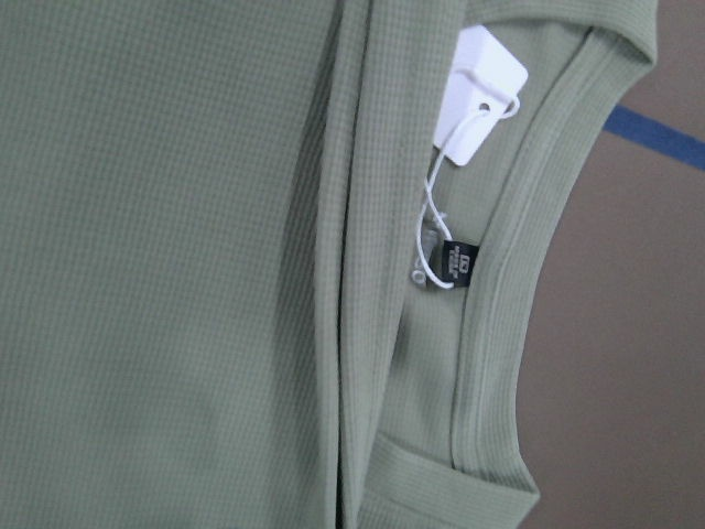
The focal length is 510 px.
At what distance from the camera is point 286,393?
171 mm

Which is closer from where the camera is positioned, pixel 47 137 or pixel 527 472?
pixel 47 137

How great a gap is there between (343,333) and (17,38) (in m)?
0.123

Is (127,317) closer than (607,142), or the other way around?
(127,317)

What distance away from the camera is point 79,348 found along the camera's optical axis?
15.4 centimetres

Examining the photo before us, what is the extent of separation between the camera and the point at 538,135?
164 millimetres

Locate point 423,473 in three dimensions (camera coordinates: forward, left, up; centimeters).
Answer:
(18.5, -2.5, -7.6)

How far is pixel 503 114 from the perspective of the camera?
0.542 ft

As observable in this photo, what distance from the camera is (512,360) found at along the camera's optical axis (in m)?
0.186

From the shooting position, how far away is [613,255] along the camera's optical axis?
0.184m

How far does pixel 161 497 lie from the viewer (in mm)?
167

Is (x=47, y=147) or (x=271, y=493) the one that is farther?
(x=271, y=493)

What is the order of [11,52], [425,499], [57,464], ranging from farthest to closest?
[425,499] > [57,464] > [11,52]

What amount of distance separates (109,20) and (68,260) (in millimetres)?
68

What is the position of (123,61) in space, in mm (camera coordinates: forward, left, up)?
(143, 65, 57)

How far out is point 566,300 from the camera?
185mm

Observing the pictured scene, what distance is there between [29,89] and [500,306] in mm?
161

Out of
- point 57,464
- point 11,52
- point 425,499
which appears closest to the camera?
point 11,52

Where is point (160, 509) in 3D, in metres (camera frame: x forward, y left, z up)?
(0.168, 0.064, -0.081)

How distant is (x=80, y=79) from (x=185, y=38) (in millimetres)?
31

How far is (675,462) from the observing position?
0.209 m

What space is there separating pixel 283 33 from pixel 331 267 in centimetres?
7.0

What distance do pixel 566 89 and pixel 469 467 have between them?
137 millimetres
